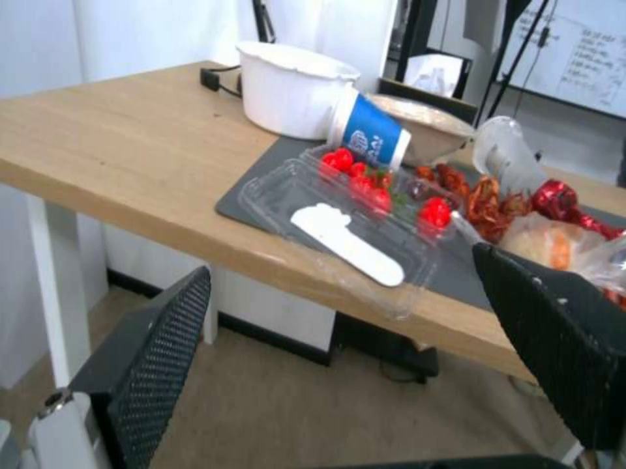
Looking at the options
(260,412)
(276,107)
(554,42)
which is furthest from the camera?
(554,42)

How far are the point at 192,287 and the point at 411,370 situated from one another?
1226 mm

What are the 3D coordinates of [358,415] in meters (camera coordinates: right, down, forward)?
(0.151, 0.447, 1.078)

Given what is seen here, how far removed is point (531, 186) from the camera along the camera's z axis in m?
0.485

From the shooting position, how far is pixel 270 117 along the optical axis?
524 mm

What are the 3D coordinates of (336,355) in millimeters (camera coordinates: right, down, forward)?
(87, 338, 1246)

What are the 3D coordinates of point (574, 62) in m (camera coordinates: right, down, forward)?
(1.794, -0.927, 2.156)

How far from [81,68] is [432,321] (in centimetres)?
113.8

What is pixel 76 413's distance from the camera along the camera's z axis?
2.50 inches

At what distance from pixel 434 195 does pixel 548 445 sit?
47.01 inches

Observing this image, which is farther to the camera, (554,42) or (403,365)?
(554,42)

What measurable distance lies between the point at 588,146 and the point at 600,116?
18.5 cm

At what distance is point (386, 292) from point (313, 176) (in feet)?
0.489

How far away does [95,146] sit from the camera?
0.373 meters

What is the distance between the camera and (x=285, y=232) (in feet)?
1.027

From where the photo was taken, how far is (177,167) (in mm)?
377

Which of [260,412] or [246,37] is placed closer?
[246,37]

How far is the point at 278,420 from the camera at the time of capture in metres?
1.005

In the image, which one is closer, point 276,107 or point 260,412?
point 276,107

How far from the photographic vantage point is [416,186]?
416 mm

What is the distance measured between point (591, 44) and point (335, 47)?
2328 mm

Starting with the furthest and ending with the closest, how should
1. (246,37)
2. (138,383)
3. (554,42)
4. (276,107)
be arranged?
(554,42) → (246,37) → (276,107) → (138,383)

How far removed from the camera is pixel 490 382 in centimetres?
132.2
